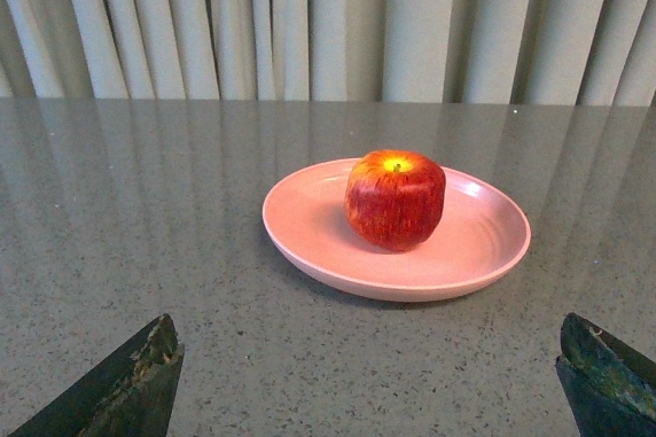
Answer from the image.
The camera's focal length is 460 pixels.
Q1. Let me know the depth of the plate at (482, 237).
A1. roughly 35.0 centimeters

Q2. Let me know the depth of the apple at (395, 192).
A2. roughly 29.8 centimeters

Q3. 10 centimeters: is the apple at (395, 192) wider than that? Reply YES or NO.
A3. NO

